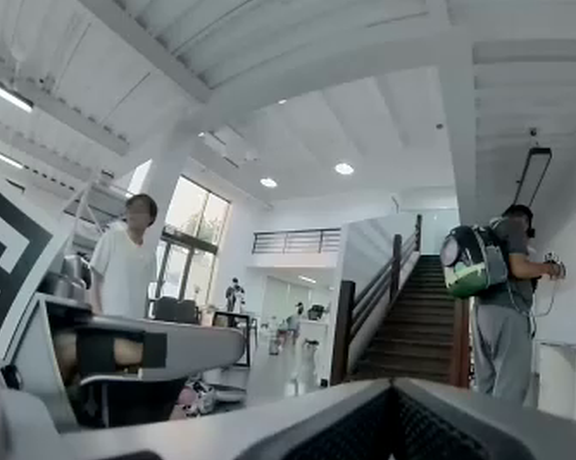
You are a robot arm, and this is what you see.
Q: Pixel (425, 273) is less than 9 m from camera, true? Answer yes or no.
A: yes
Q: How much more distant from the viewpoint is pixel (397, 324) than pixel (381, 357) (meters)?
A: 0.56 m
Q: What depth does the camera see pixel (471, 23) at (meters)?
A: 0.95 m
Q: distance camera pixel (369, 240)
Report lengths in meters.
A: 3.73 m
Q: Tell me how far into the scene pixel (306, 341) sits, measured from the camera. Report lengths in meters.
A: 3.05 m
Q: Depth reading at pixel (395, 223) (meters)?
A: 4.78 m
